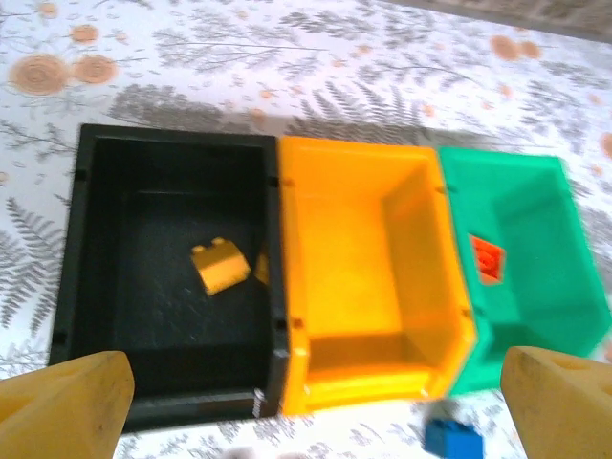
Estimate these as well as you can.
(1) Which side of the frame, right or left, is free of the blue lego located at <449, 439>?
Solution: Left.
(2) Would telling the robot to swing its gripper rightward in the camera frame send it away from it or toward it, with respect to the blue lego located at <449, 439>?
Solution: Toward it.
